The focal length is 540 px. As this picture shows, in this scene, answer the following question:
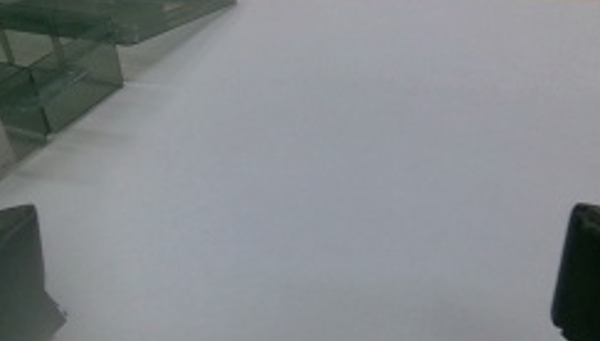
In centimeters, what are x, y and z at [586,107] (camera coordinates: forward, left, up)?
(27.4, -13.7, 3.0)

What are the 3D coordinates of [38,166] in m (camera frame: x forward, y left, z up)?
(0.250, 0.127, 0.002)

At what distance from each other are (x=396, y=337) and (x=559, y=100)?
17.1cm

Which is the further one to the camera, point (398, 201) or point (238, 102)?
point (238, 102)

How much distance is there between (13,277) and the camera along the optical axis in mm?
75

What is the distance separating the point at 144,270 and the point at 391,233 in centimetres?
9.5

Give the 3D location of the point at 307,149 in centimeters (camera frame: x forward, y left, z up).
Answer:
(25.4, -0.3, 1.0)

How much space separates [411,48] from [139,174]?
18.4 centimetres

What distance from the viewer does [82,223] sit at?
0.218m

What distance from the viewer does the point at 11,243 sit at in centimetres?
7.5

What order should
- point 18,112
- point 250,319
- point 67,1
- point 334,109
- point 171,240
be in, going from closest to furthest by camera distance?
point 250,319 < point 171,240 < point 18,112 < point 334,109 < point 67,1

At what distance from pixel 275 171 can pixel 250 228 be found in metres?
0.037

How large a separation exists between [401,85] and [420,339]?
0.162 m

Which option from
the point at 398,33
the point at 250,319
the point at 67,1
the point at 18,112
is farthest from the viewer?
the point at 67,1

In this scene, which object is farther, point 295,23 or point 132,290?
point 295,23

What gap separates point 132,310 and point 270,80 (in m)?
0.169

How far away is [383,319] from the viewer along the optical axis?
6.96 inches

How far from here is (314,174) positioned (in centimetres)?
23.9

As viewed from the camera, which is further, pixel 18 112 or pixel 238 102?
pixel 238 102

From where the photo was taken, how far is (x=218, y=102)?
0.293 meters

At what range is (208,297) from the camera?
0.185 metres

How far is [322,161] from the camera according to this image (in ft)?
0.807

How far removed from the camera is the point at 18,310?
7.7 cm
